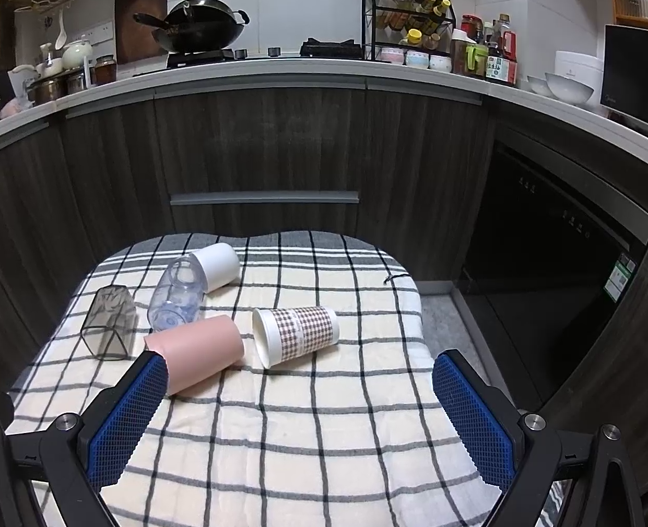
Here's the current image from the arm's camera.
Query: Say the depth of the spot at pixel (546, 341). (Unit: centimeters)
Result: 60.7
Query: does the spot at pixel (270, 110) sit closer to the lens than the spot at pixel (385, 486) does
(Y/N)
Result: N.
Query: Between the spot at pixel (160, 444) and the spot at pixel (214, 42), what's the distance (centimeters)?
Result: 110.0
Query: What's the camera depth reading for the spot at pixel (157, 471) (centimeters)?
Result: 23.7
